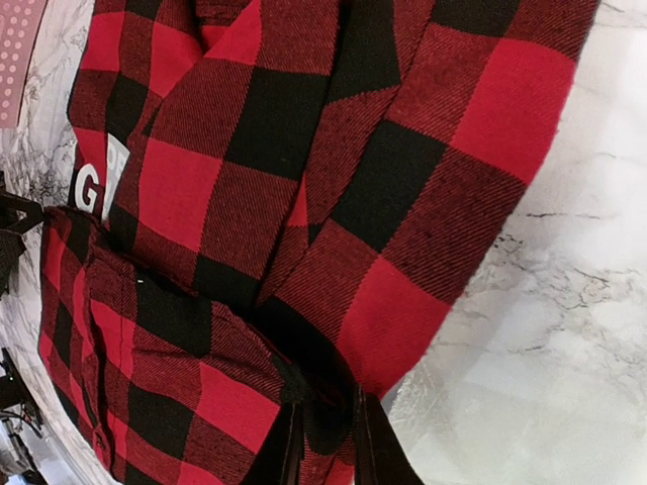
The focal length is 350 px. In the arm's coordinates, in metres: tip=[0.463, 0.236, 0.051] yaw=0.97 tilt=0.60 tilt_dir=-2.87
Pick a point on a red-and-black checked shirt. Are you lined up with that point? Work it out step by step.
Red-and-black checked shirt: at (301, 171)
Going straight down, the gripper lands at: (352, 380)
Offset right in the picture ≈ -0.019 m
Offset up in the picture ≈ 0.073 m
Picture right, in the arm's axes = (cos(yaw), sin(yaw)) = (cos(0.97), sin(0.97)) = (0.565, 0.825)
Picture up, in the arm's axes = (-sin(yaw), cos(yaw)) = (-0.825, 0.565)
Move = offset right × picture right + offset up × picture up = -0.019 × (0.565, 0.825) + 0.073 × (-0.825, 0.565) = (-0.071, 0.026) m
New position = tip + move = (0.463, 0.236) + (-0.071, 0.026) = (0.392, 0.262) m
Length of the move = √((-0.071)² + 0.026²) = 0.076 m
Lined up (within 0.02 m)? 0.076 ≥ 0.02, so no
